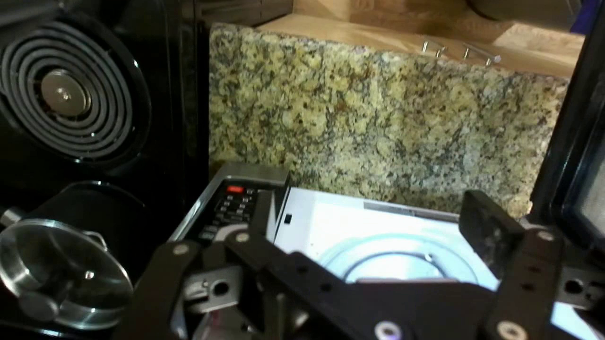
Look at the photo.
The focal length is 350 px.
### What's the depth to pixel column 492, row 108?
47.6 cm

### How much greater is the camera distance to pixel column 368, row 183 than to pixel column 505, row 262?
42.4 cm

### Guess how far pixel column 189, row 303 is from the lens.
9.9 cm

### If I drew a straight line from pixel column 492, row 108 to pixel column 189, row 303, how long would it be?
49.1 cm

### Distance between pixel column 78, row 323 and pixel column 312, row 194 please
41.6 cm

### What's the camera's distance to pixel column 312, row 194?
52.9 cm

